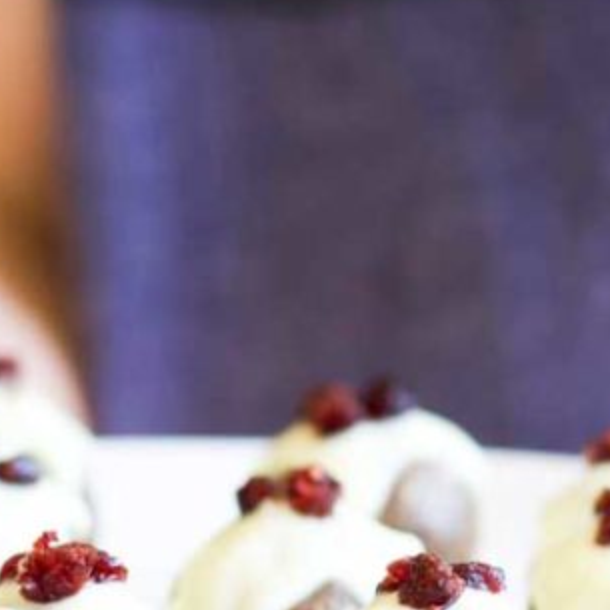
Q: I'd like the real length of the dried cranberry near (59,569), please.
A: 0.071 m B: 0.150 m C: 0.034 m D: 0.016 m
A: D
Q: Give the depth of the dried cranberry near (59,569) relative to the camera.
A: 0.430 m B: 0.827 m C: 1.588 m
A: A
